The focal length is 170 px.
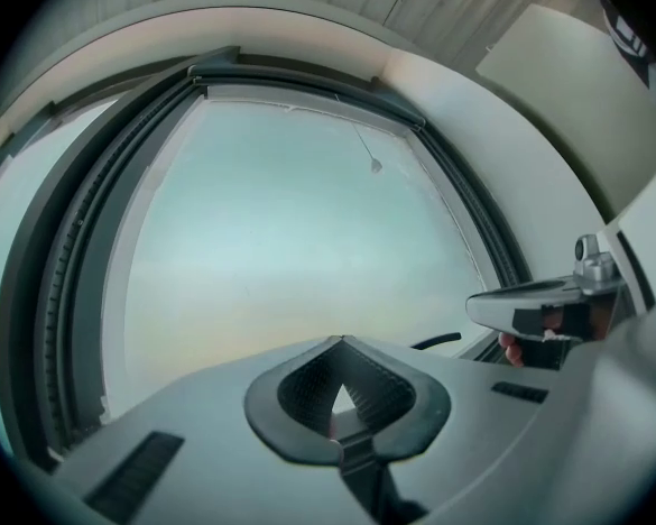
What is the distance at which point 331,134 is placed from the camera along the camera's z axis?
0.41 m

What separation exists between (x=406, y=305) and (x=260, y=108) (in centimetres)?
64.2

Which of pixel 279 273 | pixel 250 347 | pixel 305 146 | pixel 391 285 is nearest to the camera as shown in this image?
pixel 250 347

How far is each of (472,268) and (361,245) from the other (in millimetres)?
352

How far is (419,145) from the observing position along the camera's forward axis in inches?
20.42

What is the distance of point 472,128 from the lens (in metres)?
0.37

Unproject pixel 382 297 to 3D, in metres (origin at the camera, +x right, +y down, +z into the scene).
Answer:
(0.086, 0.056, 0.255)

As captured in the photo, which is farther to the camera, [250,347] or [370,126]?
[370,126]

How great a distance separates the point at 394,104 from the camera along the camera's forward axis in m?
0.45

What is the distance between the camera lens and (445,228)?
0.40m

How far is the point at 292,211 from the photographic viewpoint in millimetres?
269

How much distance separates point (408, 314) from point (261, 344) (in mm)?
223

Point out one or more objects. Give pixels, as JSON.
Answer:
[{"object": "knob", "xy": [376, 167]}]

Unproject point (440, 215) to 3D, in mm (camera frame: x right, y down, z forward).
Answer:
(318, -133, 415)

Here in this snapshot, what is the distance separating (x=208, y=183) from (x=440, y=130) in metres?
0.82

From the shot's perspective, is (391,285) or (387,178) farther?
(387,178)

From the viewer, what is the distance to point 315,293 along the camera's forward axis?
22.8 centimetres

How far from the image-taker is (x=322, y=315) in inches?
8.60
